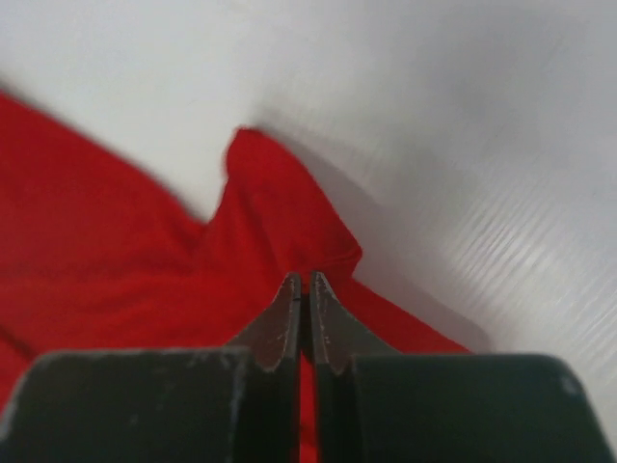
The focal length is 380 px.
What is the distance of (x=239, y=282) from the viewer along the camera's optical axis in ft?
0.746

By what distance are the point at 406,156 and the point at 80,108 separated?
211mm

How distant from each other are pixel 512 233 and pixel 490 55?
8.6 centimetres

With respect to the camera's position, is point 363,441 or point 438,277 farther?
point 438,277

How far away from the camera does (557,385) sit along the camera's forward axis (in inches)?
1.25

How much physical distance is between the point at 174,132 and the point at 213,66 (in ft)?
0.151

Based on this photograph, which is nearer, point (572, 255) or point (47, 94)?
point (572, 255)

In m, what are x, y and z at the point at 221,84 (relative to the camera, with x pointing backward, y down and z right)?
(-0.210, -0.085, -0.049)

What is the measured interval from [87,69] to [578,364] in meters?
0.328

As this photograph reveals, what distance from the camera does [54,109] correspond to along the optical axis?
0.253m

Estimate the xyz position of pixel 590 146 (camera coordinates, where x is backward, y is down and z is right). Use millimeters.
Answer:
(-169, -41, 127)

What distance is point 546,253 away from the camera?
18.3cm

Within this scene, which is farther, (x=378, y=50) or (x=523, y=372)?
(x=378, y=50)

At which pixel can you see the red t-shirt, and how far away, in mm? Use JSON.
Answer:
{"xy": [146, 271], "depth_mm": 252}

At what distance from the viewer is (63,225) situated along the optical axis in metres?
0.270

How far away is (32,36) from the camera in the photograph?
24.6cm

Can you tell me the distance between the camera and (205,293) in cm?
23.9

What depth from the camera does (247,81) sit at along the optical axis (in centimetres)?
20.6
